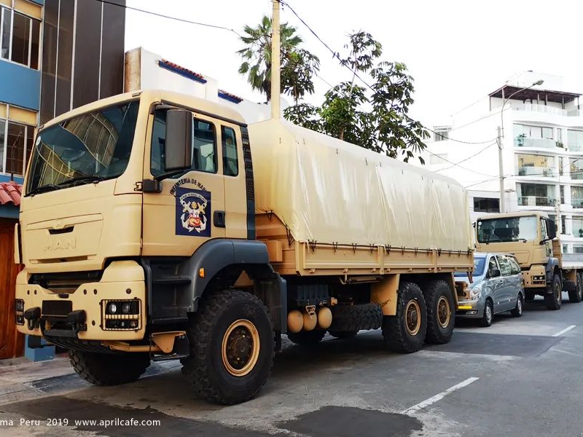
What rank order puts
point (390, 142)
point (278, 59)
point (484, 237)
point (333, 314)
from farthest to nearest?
point (484, 237)
point (390, 142)
point (278, 59)
point (333, 314)

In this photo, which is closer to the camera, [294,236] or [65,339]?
[65,339]

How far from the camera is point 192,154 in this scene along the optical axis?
580 cm

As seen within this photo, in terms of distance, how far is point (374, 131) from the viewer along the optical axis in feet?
46.9

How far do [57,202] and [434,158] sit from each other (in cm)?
5274

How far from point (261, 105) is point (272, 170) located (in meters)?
12.4

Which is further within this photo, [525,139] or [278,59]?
[525,139]

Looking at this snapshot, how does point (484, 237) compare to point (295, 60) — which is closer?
point (295, 60)

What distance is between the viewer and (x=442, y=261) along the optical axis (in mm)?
10590

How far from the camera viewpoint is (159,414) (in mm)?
5716

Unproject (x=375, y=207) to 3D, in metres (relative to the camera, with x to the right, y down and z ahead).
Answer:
(1.33, -0.18, 8.61)

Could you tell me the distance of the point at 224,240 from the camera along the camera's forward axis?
19.7 ft

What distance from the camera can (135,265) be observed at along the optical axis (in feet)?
17.0

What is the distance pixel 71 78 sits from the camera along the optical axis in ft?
41.6

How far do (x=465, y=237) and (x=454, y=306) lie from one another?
5.55 feet

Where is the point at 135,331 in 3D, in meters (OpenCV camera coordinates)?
(-1.43, 1.04, 5.04)

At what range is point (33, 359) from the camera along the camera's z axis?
908 cm

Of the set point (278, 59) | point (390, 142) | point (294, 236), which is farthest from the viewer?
point (390, 142)

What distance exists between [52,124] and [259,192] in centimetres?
261

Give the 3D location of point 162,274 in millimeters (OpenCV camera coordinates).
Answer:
(-1290, 559, 5485)

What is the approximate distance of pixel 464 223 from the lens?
11.7 metres

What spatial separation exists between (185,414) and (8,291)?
5255 millimetres

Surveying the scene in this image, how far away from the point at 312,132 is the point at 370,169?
1.46m
